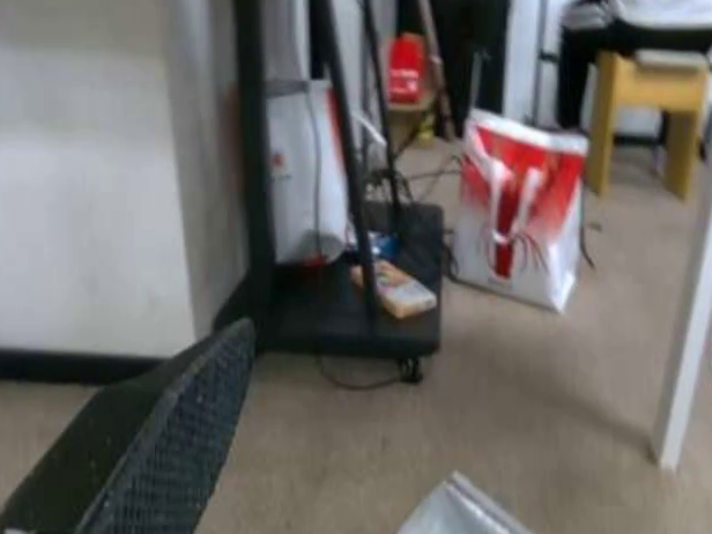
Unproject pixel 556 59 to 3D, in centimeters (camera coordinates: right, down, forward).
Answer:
(88.8, -69.0, 242.3)

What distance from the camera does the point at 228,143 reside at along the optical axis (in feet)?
3.603

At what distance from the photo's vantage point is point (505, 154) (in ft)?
4.075

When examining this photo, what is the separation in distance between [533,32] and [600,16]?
2.343ft

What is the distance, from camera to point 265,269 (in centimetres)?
106.0

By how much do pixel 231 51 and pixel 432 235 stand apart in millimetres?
559

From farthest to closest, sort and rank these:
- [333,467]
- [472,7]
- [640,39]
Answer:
[472,7] > [640,39] > [333,467]

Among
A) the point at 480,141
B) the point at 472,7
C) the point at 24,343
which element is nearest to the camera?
the point at 24,343

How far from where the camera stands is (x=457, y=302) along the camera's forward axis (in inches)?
50.81

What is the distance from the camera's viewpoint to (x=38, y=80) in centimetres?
90.1

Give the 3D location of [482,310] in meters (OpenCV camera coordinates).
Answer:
(0.290, 0.075, 1.258)

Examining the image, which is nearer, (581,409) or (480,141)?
(581,409)

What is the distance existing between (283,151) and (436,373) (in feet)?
1.388

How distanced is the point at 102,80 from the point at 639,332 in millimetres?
1085

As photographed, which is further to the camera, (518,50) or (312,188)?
(518,50)

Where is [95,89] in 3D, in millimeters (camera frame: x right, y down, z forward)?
(-378, -194, 893)

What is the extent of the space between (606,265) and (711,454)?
688 mm

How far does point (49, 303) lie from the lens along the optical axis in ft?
3.306

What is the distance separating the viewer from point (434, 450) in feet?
2.857

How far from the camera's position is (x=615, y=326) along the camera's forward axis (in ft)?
3.920

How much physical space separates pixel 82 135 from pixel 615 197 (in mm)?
1713

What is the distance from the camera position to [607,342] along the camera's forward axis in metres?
1.138

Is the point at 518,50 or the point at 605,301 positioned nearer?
the point at 605,301
